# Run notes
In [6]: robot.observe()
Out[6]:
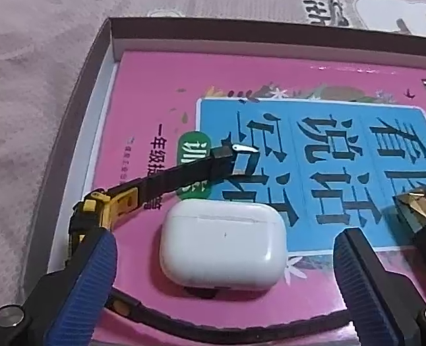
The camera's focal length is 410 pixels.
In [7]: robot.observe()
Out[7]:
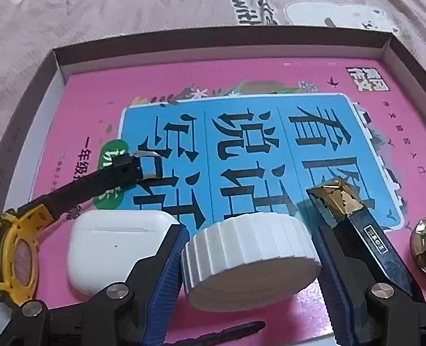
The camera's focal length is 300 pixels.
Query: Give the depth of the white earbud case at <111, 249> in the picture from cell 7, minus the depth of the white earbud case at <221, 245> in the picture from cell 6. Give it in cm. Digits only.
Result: -5.2
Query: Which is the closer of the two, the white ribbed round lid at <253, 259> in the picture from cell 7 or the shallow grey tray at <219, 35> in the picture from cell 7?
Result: white ribbed round lid
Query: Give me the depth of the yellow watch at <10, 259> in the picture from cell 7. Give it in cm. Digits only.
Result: 11.4
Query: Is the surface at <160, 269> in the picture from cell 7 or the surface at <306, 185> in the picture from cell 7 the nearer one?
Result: surface at <160, 269> in the picture from cell 7
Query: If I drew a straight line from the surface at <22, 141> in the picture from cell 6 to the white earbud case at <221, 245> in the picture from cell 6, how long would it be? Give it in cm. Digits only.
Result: 14.2
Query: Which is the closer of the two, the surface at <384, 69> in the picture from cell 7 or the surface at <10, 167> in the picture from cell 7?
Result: surface at <10, 167> in the picture from cell 7
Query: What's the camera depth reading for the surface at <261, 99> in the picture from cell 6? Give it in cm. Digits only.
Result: 27.0
